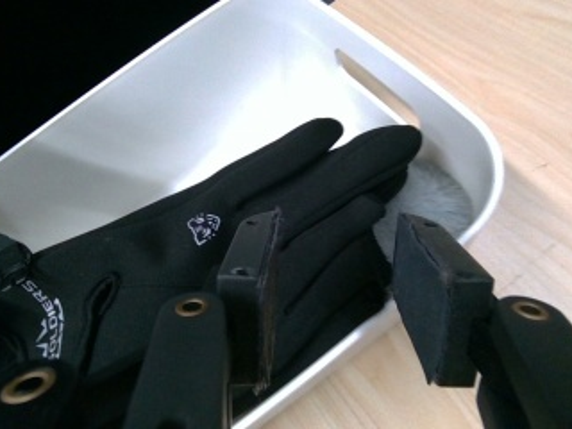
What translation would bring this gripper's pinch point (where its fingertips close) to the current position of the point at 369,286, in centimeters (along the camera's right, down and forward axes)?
(1.7, 1.9, 2.2)

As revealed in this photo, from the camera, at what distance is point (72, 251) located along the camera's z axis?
0.175m

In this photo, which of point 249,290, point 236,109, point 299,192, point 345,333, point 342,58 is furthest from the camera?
point 236,109

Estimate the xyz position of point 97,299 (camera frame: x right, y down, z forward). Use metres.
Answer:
(-0.078, 0.035, 0.162)

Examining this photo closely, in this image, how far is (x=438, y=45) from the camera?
29.5cm

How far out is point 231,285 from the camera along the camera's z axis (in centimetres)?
7.1

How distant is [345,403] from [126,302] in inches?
5.02

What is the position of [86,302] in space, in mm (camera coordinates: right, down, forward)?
(-82, 36, 162)

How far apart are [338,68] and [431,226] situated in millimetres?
169

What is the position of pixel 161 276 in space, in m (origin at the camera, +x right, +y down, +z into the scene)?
(-0.052, 0.026, 0.165)

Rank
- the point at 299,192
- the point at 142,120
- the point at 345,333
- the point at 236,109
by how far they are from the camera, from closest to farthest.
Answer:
the point at 345,333, the point at 299,192, the point at 142,120, the point at 236,109

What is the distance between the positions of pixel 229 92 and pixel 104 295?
0.170m

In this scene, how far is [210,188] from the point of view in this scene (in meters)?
0.182

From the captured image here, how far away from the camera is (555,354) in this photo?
5.6 centimetres

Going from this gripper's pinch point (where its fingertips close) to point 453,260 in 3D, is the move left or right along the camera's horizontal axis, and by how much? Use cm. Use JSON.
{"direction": "right", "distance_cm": 2.1}

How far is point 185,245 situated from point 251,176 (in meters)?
0.043

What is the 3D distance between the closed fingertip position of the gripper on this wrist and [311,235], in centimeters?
3.9

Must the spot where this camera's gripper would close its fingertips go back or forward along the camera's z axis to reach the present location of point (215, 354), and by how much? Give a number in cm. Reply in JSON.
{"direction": "back", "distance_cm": 5.4}

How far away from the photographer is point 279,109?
302mm

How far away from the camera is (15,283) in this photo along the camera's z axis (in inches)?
6.72

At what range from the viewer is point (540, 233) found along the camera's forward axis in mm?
215

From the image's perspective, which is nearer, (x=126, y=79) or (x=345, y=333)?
(x=345, y=333)

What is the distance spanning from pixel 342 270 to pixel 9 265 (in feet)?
0.465

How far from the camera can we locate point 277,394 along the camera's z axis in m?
0.129

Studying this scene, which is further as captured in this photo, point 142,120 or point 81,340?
point 142,120

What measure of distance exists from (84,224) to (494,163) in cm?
27.1

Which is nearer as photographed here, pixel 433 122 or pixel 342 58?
pixel 433 122
